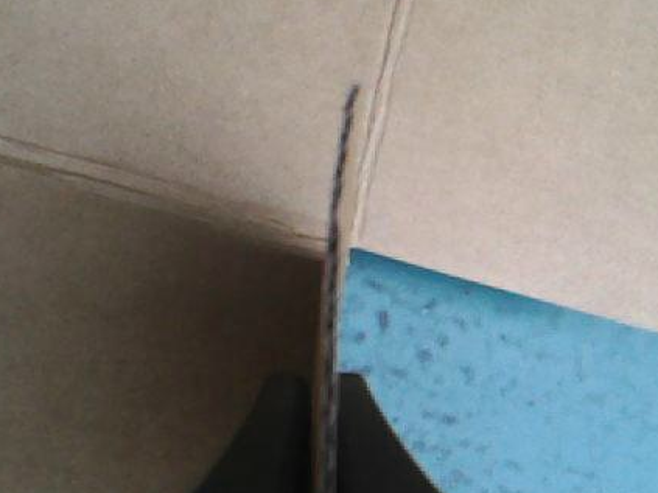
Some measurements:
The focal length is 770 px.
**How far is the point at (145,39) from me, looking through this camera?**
18.9cm

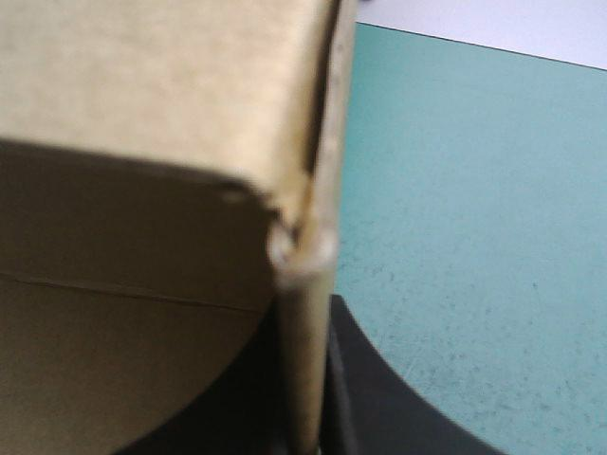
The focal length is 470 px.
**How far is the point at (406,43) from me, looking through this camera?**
42.8cm

